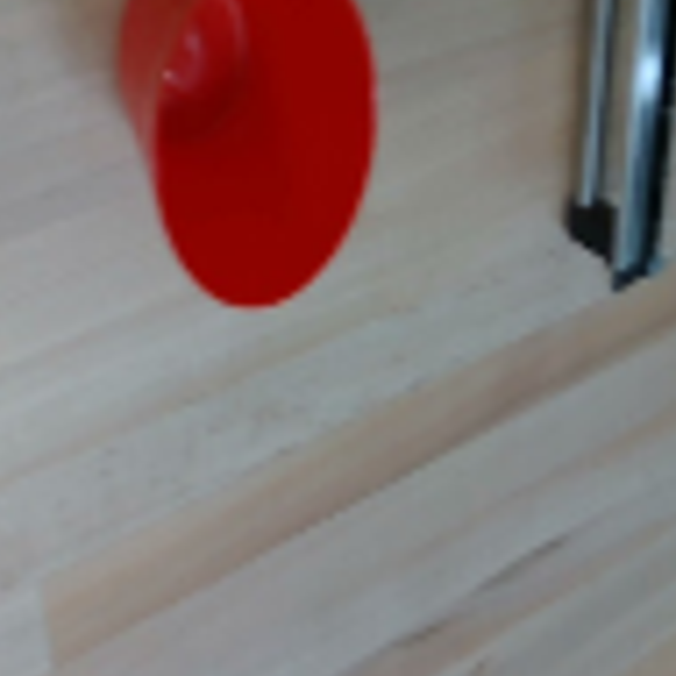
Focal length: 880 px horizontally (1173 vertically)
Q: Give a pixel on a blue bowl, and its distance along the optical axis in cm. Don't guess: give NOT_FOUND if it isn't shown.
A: NOT_FOUND
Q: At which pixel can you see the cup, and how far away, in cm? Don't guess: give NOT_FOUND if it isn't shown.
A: (x=252, y=117), 32 centimeters
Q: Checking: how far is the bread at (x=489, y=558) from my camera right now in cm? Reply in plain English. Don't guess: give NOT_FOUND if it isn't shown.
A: NOT_FOUND
